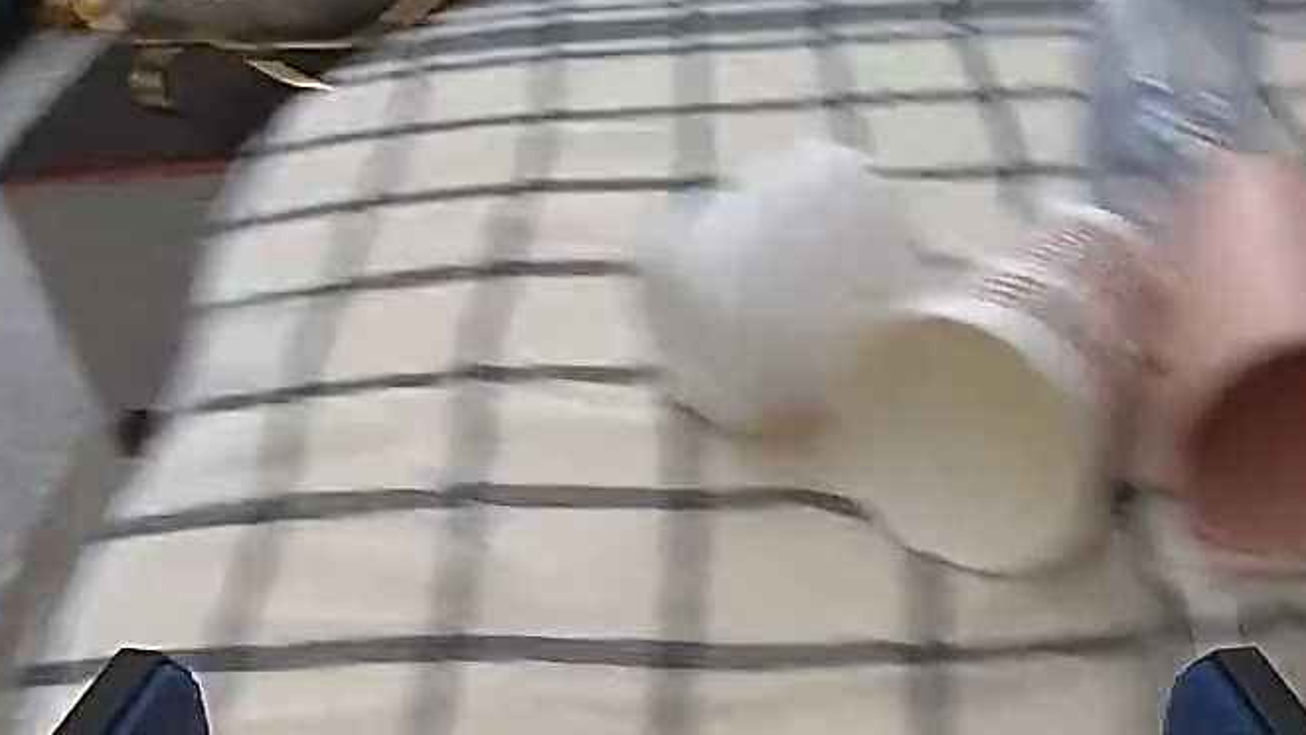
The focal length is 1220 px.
**Question:** If the camera image is displayed rotated a half-turn, which side, left or right, would the checked paper cup at (x=998, y=411) be on relative to the white cup at (x=769, y=267)?
**Answer:** left

**Question:** Which direction, left or right, must x grow across the image so that the checked paper cup at (x=998, y=411) gets a larger x than the white cup at (x=769, y=267)?
**Answer:** right

